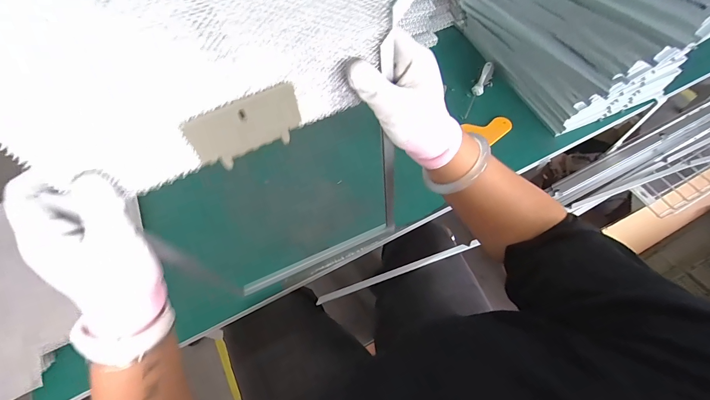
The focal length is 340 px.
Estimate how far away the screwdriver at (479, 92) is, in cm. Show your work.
Edge pixels: (493, 63), (463, 118)
True span parallel to the image plane ~ 13.2 cm
Apparent span = sqrt((493 - 463)**2 + (118 - 63)**2) = 63 px
Distance from the camera = focal length * true span / apparent span = 340 * 13.2 / 63 = 71.2 cm
